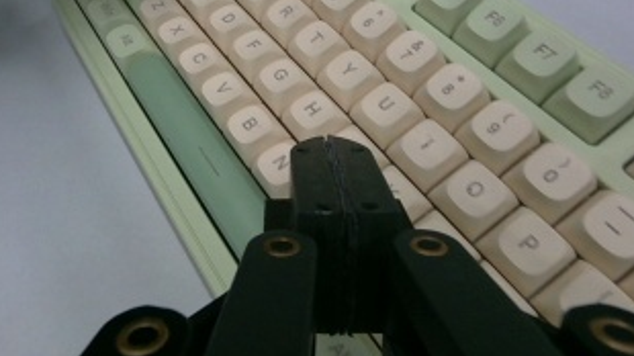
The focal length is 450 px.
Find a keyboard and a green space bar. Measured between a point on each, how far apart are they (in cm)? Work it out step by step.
Keyboard: at (293, 27), depth ~ 16.7 cm
Green space bar: at (232, 197), depth ~ 13.9 cm
Difference across the image ~ 6.3 cm
Depth difference = 16.7 - 13.9 = 2.8 cm
Total distance = sqrt(difference across the image**2 + depth difference**2) = sqrt(6.3**2 + 2.8**2) = 6.9 cm
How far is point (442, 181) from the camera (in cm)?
12.9
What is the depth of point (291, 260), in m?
0.063
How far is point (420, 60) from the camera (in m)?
0.145
